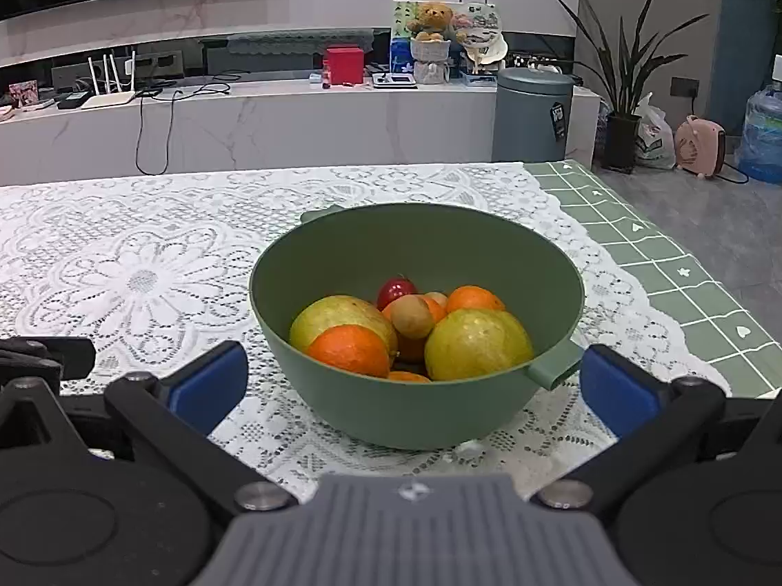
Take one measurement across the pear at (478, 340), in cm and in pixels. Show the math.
True size ≈ 6.1 cm
Edge pixels: (424, 351), (525, 331)
Apparent size = √((525 − 424)² + (351 − 331)²) = 103 px
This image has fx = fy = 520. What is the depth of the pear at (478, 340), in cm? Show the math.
Depth = focal length × true size / apparent size = 520 × 6.1 / 103 = 30.8 cm
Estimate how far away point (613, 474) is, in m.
0.061
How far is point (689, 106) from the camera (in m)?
2.181
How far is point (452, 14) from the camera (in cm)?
181.6
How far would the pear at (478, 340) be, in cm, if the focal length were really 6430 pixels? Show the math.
Depth = focal length × true size / apparent size = 6430 × 6.1 / 103 = 380.8 cm
